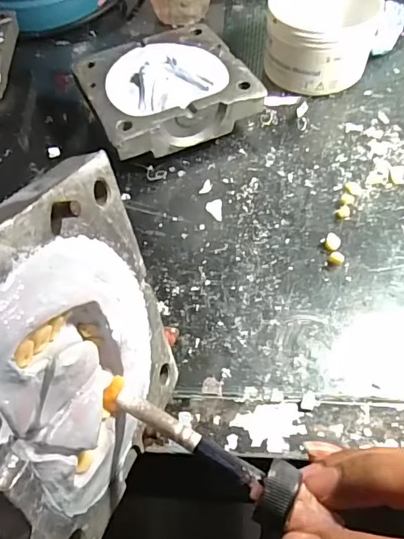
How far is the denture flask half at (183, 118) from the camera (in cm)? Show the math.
Edge pixels: (96, 116), (245, 64)
Physical span ≈ 13.1 cm
Apparent span = √((245 − 96)² + (116 − 64)²) = 158 px
Focal length ≈ 470 px
Depth = focal length × physical span / apparent span = 470 × 13.1 / 158 = 39.0 cm
